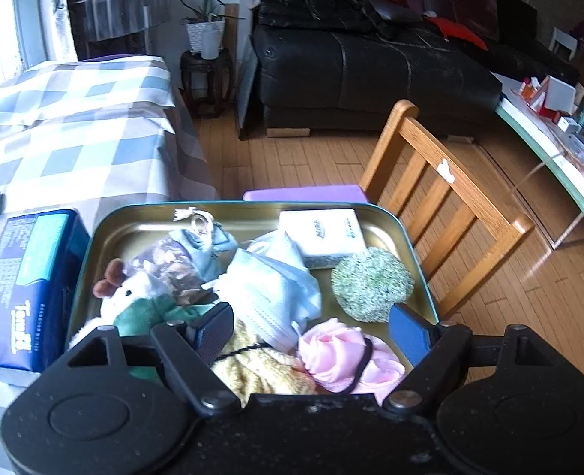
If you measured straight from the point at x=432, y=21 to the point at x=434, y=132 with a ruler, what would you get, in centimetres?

Around 91.0 centimetres.

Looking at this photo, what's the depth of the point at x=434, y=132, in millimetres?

That's 1144 millimetres.

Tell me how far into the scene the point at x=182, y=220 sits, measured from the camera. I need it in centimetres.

Approximately 29.9 centimetres.

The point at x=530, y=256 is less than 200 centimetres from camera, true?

yes

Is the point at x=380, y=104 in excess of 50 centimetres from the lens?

yes

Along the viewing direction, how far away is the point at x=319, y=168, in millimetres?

Approximately 992 millimetres.

